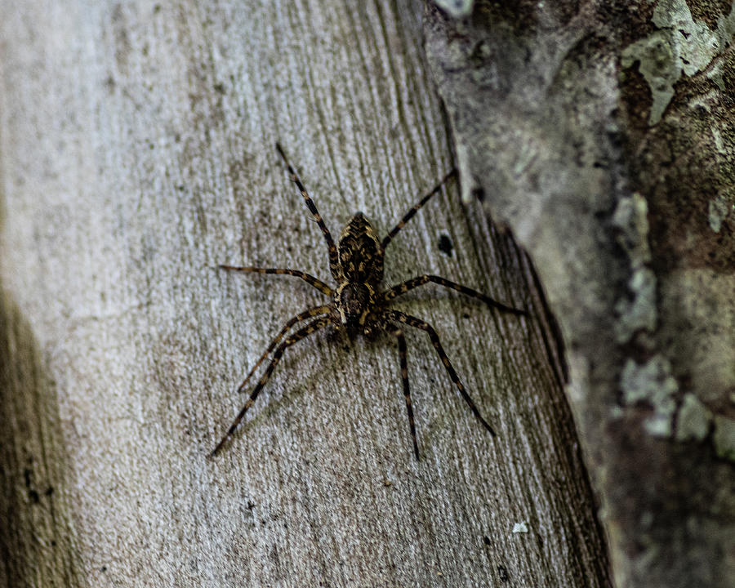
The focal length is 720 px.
Prompt: What is the depth value of point (189,444)? Reply in plain English.
Response: Roughly 0.114 meters from the viewpoint.

Prompt: How far does the camera sit from the brown spider near (359,300)? Reply in plain English.
Response: Looks like 0.125 meters.

Prompt: What's the front-to-back distance from point (646,492) to point (243,275), relative to the camera? Reply in plain English.
Response: 0.034 meters more distance.

